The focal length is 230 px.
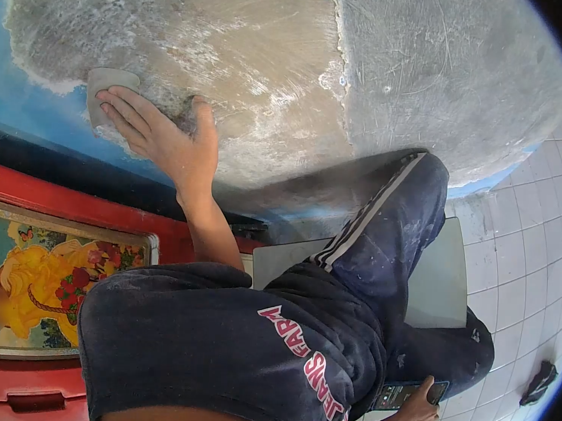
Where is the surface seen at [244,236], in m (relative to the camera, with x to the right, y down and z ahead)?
(-0.127, 0.092, 0.813)

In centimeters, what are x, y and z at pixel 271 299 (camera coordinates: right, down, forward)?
(-1.0, 11.6, 28.9)

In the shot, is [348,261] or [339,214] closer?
[348,261]

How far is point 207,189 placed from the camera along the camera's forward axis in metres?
0.27

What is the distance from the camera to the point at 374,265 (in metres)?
0.39

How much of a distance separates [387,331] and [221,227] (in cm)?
36.3

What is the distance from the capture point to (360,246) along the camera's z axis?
0.40 metres

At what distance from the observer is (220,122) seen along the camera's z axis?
0.31 meters

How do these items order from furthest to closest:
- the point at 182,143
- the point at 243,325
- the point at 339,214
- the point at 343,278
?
1. the point at 339,214
2. the point at 343,278
3. the point at 182,143
4. the point at 243,325

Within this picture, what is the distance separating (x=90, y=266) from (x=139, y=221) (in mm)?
132

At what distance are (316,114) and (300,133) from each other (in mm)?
52

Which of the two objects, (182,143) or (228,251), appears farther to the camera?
(228,251)

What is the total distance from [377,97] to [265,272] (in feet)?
1.73

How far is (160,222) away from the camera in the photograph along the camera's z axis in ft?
1.37

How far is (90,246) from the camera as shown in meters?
0.28

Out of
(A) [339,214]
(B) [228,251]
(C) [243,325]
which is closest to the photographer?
(C) [243,325]

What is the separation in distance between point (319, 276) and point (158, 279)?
11.63 inches

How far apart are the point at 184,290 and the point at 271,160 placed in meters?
0.31

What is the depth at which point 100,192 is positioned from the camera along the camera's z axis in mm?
420

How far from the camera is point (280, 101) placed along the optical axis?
276mm

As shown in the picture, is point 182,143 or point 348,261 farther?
point 348,261

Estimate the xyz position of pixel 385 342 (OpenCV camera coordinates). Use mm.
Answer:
(204, 239, 351)

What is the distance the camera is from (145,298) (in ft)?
0.53
